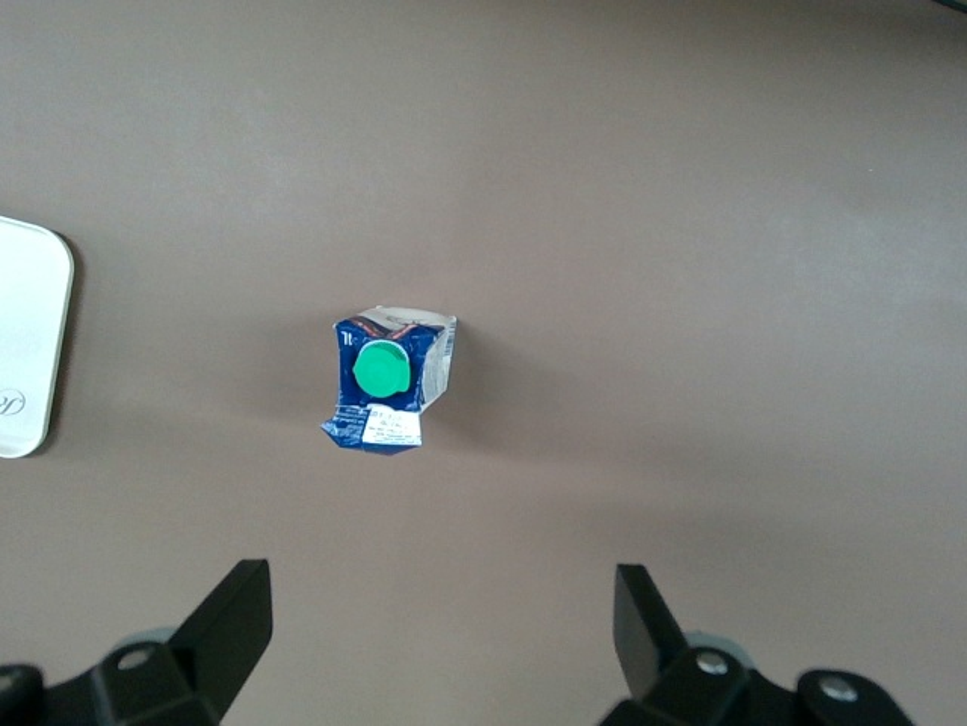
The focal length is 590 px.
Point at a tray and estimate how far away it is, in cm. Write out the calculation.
Pixel: (30, 341)
Edge pixels: (37, 226), (37, 448)
Size in the image = 448 - 226 = 222 px
Physical size: about 20.6 cm
Depth = focal length * physical size / size in the image = 590 * 20.6 / 222 = 54.7 cm
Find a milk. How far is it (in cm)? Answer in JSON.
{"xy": [386, 383], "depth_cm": 35.3}
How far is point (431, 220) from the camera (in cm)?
52.8
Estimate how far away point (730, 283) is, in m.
0.54
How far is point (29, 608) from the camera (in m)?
0.58
